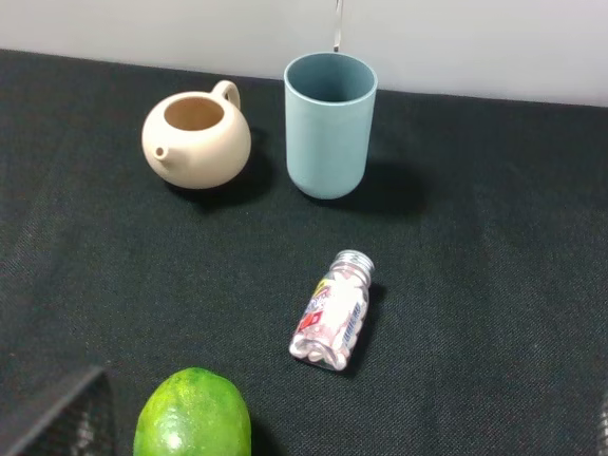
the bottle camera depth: 41.1 cm
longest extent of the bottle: 8.7 cm
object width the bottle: 3.9 cm
